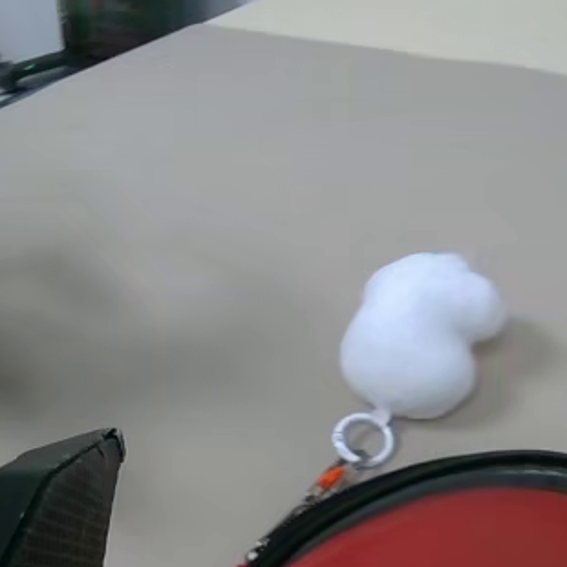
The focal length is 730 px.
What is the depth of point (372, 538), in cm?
21.2
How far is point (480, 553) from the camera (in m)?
0.204
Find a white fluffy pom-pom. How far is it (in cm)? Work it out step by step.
Pixel: (406, 352)
Opposite edges: (384, 411), (458, 256)
Size in pixels = sqrt((458 - 384)^2 + (411 - 256)^2) = 172 px
Real size ≈ 6.3 cm
Depth = focal length * real size / size in pixels = 730 * 6.3 / 172 = 26.7 cm
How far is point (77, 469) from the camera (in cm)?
8.6
